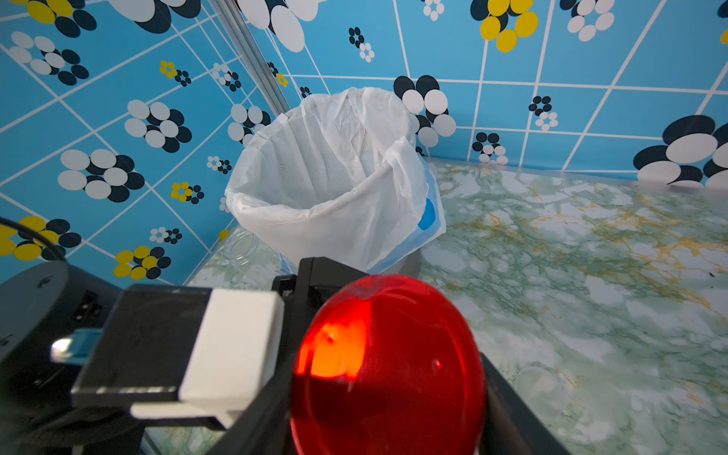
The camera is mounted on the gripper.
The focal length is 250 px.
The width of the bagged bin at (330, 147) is 19.9 cm.
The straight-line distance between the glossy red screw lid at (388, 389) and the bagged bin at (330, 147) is 40.2 cm.
